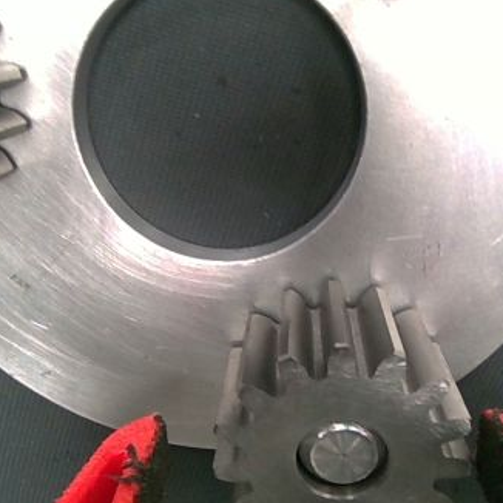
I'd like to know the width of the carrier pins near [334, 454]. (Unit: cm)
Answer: 1.3 centimeters
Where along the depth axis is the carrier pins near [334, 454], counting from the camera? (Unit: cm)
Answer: 9.1 centimeters
